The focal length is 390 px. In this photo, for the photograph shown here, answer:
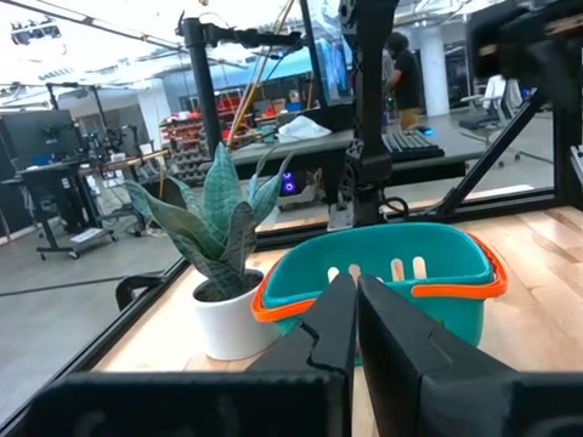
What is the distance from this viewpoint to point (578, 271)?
1.613 feet

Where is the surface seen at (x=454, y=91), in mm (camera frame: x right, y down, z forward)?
(1747, -1356, 4084)

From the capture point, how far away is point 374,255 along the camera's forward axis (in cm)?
53.7

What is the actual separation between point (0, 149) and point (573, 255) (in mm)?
5422

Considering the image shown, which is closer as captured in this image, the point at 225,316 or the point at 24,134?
the point at 225,316

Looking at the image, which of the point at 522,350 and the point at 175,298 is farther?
the point at 175,298

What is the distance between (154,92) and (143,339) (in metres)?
4.812

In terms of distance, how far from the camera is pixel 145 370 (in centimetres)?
48.0

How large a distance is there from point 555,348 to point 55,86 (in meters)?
5.360

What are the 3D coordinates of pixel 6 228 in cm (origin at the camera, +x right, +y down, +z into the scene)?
(-313.3, 11.5, 453.2)

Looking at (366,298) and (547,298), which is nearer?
(366,298)

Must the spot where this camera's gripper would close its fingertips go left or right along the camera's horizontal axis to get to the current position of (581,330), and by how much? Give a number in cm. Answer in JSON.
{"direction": "right", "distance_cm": 28.6}

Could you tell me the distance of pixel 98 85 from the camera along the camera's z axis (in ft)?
15.314

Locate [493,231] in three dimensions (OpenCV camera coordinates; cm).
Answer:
(35.9, 2.3, 67.1)

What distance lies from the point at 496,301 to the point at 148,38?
16.552 feet

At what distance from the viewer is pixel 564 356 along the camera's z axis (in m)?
0.360

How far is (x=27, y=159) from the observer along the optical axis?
397.5 centimetres

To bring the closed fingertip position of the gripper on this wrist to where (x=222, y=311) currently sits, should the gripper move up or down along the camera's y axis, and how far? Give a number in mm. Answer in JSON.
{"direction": "down", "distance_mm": 84}

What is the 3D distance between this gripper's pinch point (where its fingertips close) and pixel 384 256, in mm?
443

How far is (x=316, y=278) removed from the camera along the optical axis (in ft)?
1.656

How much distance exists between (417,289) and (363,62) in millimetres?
421

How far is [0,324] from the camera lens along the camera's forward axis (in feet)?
9.010

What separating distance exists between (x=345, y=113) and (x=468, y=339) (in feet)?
3.450

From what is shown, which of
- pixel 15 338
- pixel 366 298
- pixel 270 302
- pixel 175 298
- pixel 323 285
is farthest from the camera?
pixel 15 338

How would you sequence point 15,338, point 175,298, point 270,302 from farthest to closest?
1. point 15,338
2. point 175,298
3. point 270,302

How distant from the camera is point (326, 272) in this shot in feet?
1.701

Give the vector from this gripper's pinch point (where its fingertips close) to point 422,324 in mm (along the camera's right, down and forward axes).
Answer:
(7, 0, -36)
